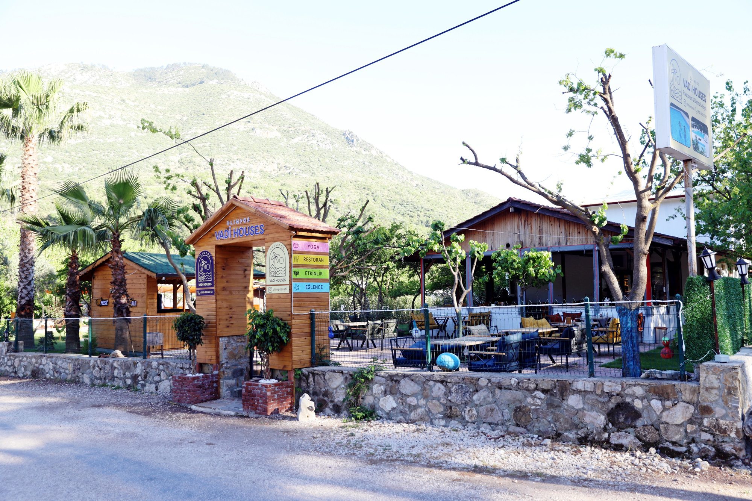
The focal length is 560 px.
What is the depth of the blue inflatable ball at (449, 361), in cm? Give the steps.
Endpoints: (436, 361), (460, 361)
True span ~ 35.6 cm
Apparent span = 460 - 436 = 24 px
Distance from the camera = focal length * true span / apparent span = 560 * 35.6 / 24 = 830.7 cm
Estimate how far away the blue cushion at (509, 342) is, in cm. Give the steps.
Endpoints: (497, 342), (520, 342)
True span ~ 33.5 cm
Apparent span = 520 - 497 = 23 px
Distance from the camera = focal length * true span / apparent span = 560 * 33.5 / 23 = 815.7 cm
